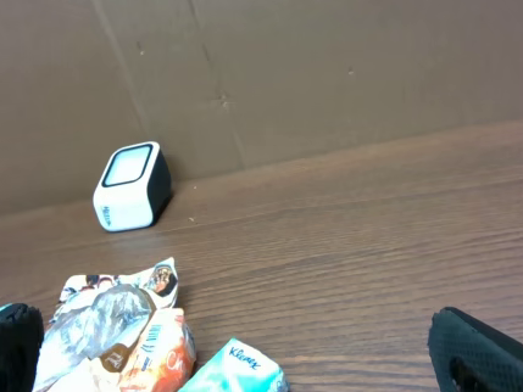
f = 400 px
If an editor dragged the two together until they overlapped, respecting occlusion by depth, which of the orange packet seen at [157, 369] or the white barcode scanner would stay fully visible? The orange packet.
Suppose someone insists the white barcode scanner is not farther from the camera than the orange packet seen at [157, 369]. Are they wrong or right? Wrong.
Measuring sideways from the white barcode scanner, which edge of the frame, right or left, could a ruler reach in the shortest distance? Left.
